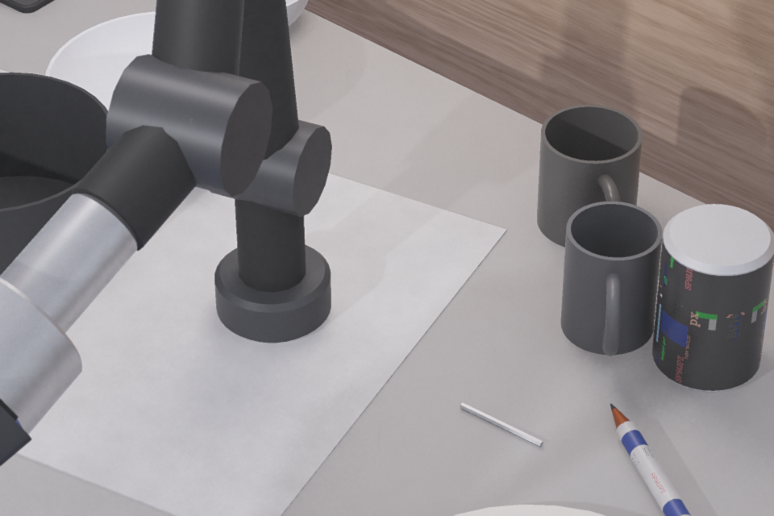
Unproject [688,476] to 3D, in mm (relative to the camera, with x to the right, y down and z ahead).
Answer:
(196, 142, 1458)

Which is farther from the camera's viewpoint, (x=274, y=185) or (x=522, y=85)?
(x=522, y=85)

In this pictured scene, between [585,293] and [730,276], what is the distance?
4.50 inches

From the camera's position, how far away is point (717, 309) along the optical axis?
146.9 cm

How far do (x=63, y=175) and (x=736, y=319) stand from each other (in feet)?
1.75

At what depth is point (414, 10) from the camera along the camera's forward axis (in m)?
1.96

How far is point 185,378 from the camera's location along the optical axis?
1531 millimetres

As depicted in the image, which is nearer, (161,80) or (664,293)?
(161,80)

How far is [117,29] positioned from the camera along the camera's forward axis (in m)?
1.78

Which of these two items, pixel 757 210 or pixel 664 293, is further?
pixel 757 210

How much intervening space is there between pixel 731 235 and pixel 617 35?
36.9 centimetres

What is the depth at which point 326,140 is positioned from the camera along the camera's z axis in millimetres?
1506

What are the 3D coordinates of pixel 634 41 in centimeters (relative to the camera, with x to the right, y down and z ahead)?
(19.8, -17.3, 179.6)

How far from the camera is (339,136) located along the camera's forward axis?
5.754ft

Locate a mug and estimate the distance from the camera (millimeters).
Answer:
(610, 286), 1493 millimeters

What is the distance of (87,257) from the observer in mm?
1138

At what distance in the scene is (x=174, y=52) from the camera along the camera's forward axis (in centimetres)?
118.6

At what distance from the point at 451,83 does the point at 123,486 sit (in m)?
0.51
